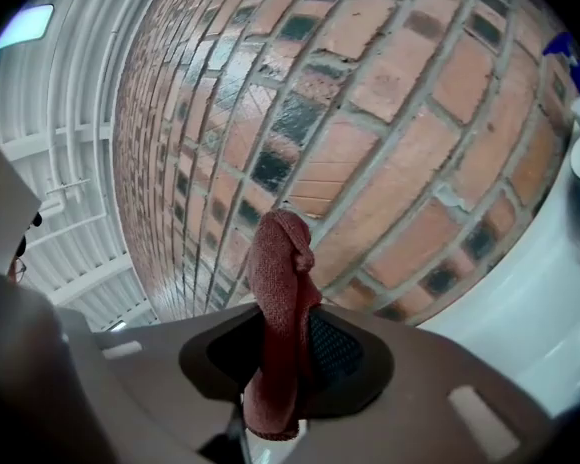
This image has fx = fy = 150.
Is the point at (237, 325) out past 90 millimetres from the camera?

No

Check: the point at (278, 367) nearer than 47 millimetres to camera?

No

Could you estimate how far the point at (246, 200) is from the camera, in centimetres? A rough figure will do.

About 21 centimetres

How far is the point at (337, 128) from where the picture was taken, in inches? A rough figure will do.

About 5 inches

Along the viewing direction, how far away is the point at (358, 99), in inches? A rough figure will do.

About 4 inches

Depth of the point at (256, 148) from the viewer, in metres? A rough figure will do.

About 0.17 metres

